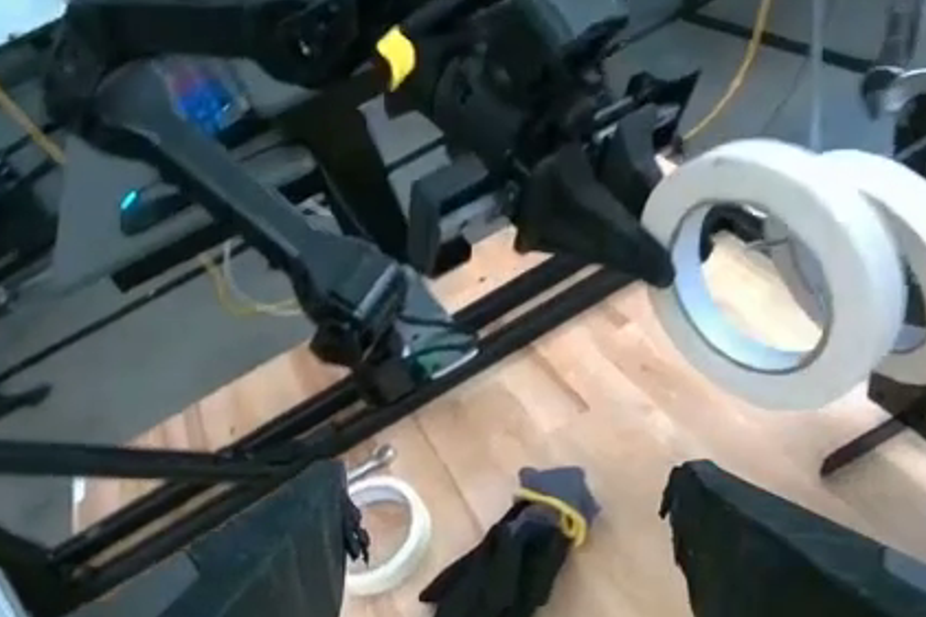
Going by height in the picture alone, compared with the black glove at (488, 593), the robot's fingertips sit higher.
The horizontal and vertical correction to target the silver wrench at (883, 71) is 175 millimeters to the right and 68 millimeters up.
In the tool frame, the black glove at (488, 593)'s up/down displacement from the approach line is 253 millimeters down.
